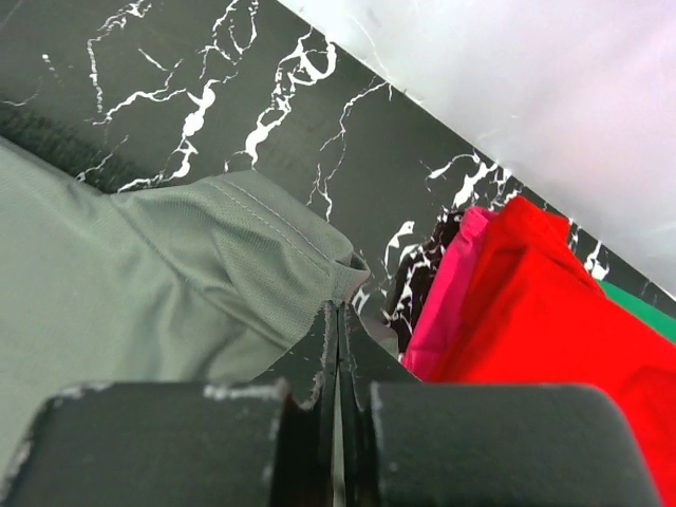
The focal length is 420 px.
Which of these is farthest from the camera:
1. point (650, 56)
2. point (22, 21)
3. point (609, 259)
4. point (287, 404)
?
point (609, 259)

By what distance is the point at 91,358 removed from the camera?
0.618 ft

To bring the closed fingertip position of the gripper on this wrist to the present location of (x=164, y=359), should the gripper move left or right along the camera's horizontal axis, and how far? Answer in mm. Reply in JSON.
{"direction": "left", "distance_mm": 81}

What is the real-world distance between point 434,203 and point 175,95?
0.542 feet

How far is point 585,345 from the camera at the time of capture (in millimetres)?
208

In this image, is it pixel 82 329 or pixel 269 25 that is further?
pixel 269 25

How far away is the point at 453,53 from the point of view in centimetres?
21.9

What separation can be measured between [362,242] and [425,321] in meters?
0.063

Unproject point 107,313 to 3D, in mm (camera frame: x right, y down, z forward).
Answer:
(-108, 25, 188)

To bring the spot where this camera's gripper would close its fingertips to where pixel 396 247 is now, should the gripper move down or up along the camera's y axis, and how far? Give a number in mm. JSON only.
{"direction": "up", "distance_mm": 26}

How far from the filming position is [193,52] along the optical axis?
22.3 centimetres

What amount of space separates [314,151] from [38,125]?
138 mm

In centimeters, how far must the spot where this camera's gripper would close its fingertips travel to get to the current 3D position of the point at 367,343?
4.7

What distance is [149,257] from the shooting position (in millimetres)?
200

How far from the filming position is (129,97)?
0.212m

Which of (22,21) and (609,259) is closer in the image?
(22,21)

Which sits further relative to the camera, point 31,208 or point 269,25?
point 269,25

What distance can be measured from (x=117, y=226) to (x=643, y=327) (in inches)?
10.72

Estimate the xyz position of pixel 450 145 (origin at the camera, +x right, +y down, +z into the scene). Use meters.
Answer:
(0.072, -0.075, 0.274)

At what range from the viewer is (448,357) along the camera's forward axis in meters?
0.230

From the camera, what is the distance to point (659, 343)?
217mm

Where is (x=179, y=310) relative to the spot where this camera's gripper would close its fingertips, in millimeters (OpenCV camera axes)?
(-75, 5, 45)

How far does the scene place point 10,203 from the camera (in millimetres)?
187

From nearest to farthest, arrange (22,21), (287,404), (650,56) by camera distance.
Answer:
(287,404) → (650,56) → (22,21)

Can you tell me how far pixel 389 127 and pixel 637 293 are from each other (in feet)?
0.800

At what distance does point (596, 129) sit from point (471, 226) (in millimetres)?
83

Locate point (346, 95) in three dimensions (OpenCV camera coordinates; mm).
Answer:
(3, -99, 251)
